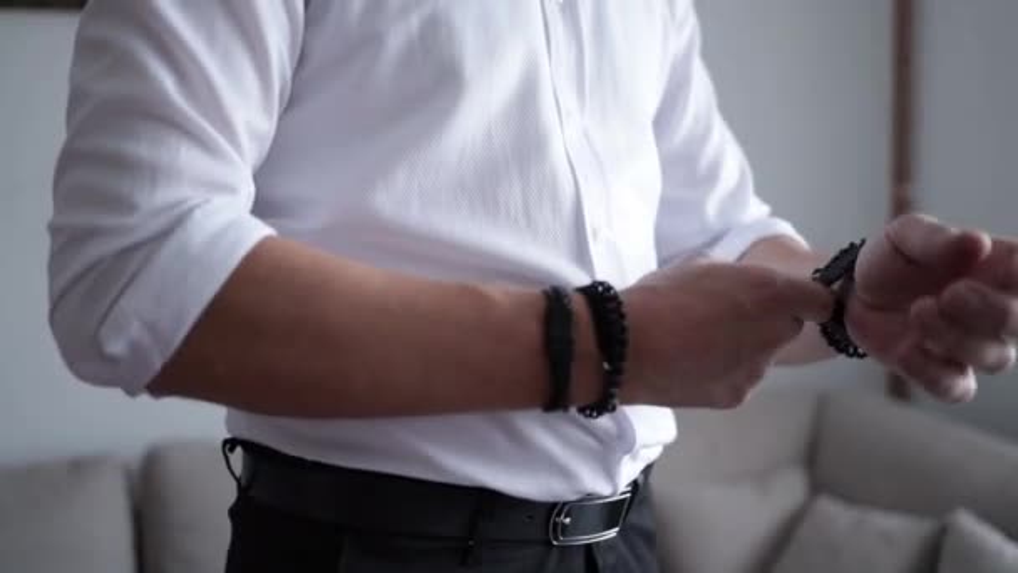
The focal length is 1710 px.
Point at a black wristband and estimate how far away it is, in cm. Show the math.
Pixel: (606, 344)
Endpoints: (605, 282), (608, 412)
Size in the image = sqrt((608 - 605)^2 + (412 - 282)^2) = 130 px
Physical size: about 6.7 cm
Distance = focal length * physical size / size in the image = 1710 * 6.7 / 130 = 88.1 cm
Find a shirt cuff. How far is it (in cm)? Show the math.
Pixel: (171, 295)
Endpoints: (101, 382), (236, 213)
Size in the image = sqrt((236 - 101)^2 + (382 - 213)^2) = 216 px
Physical size: about 10.7 cm
Distance = focal length * physical size / size in the image = 1710 * 10.7 / 216 = 84.7 cm
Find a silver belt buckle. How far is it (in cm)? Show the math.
Pixel: (588, 538)
Endpoints: (548, 533), (632, 501)
Size in the image = sqrt((632 - 548)^2 + (533 - 501)^2) = 90 px
Physical size: about 5.4 cm
Distance = focal length * physical size / size in the image = 1710 * 5.4 / 90 = 102.6 cm
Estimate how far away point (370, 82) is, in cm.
96.2
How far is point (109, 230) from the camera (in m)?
0.845
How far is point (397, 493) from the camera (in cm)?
99.1
